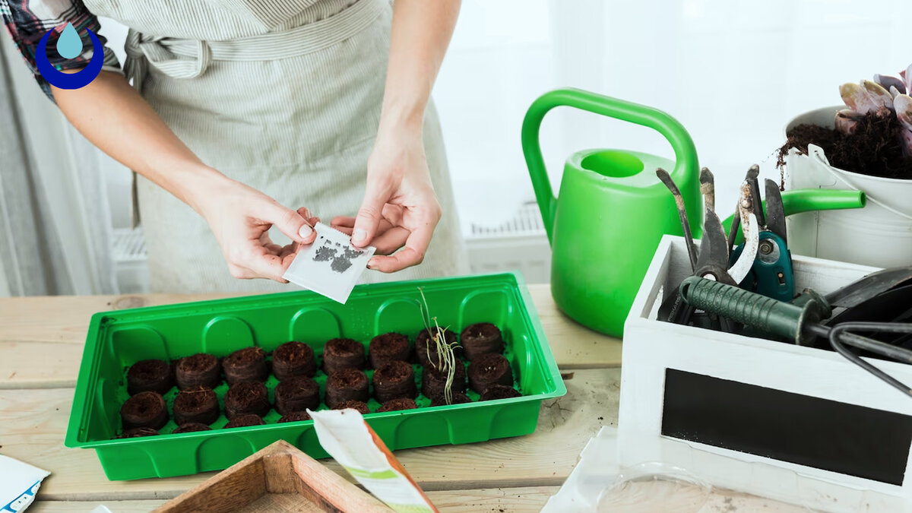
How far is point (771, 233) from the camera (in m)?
0.792
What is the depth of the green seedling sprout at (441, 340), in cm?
99.3
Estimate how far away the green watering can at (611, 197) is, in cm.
99.9
